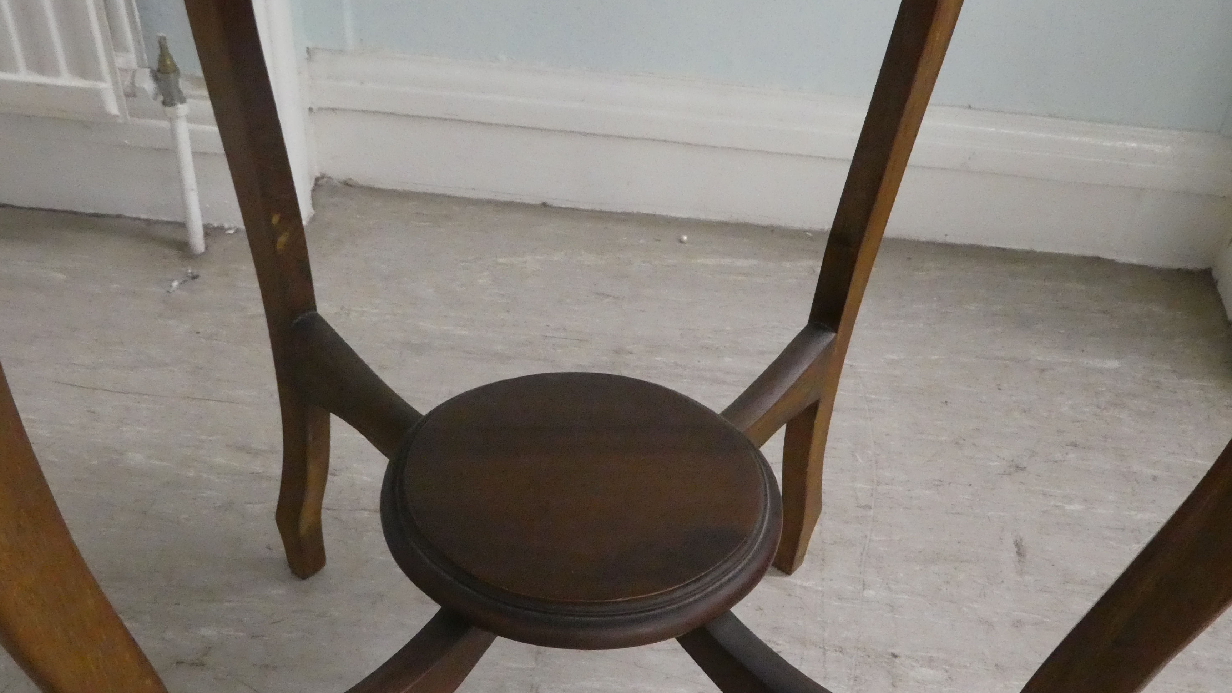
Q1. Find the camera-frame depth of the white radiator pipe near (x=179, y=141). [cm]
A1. The camera is 124.1 centimetres from the white radiator pipe near (x=179, y=141).

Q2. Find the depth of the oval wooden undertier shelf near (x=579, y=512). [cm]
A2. The camera is 77.0 centimetres from the oval wooden undertier shelf near (x=579, y=512).

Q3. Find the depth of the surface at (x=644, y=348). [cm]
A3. The camera is 121.1 centimetres from the surface at (x=644, y=348).

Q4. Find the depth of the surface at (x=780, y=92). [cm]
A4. The camera is 130.5 centimetres from the surface at (x=780, y=92).

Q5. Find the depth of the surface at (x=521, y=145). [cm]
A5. The camera is 135.3 centimetres from the surface at (x=521, y=145).

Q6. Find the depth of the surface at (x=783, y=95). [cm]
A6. The camera is 130.6 centimetres from the surface at (x=783, y=95).

